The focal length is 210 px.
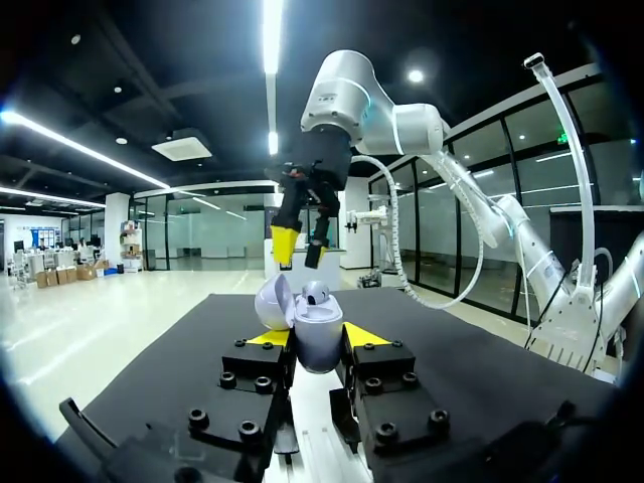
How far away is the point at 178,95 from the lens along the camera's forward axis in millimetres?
1760

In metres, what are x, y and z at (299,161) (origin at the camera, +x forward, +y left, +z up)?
(0.242, 0.031, 0.101)

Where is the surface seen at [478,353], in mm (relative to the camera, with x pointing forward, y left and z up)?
(250, -257, -182)

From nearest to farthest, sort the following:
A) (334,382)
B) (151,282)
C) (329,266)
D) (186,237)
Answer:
(334,382) → (329,266) → (151,282) → (186,237)

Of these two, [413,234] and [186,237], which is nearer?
[413,234]

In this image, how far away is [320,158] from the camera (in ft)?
0.782

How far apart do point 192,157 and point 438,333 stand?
429.9 cm

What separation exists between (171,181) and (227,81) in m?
3.753

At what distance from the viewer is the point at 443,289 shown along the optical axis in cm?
282.4

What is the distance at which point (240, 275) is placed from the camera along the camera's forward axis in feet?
14.070

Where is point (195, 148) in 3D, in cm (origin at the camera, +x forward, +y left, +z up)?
(286.3, 220.8, 165.4)

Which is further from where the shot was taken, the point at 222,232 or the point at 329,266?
the point at 222,232

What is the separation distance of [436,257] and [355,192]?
2.633 m

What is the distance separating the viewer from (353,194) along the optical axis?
5.000 m

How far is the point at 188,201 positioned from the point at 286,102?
12.430 feet

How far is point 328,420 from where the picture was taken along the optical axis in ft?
0.546

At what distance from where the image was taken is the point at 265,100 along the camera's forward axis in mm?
2321

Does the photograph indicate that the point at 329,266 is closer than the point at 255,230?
Yes

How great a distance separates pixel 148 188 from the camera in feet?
13.555

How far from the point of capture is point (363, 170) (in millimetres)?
4849

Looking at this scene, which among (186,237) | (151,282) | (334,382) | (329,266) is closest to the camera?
(334,382)

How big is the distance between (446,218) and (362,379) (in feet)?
11.000

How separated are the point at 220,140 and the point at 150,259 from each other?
3.628m
